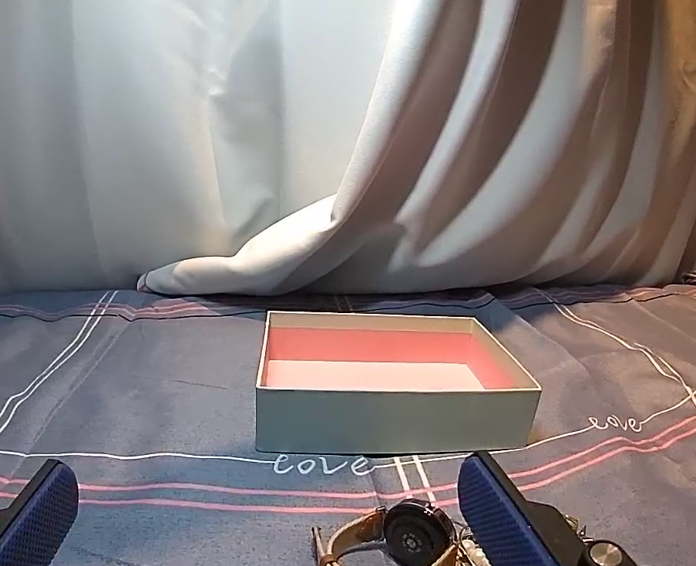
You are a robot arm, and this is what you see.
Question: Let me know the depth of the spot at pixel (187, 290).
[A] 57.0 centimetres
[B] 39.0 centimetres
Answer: A

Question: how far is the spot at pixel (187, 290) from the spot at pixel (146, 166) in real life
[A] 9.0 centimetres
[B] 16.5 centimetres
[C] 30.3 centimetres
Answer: B

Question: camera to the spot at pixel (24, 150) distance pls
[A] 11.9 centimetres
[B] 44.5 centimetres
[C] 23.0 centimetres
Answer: B

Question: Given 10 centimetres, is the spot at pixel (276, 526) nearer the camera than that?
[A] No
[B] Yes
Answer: A

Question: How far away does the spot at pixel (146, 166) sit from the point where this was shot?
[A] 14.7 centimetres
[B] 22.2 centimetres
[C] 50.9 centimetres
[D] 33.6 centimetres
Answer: C

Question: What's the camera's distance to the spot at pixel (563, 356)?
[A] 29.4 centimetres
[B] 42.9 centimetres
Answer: B

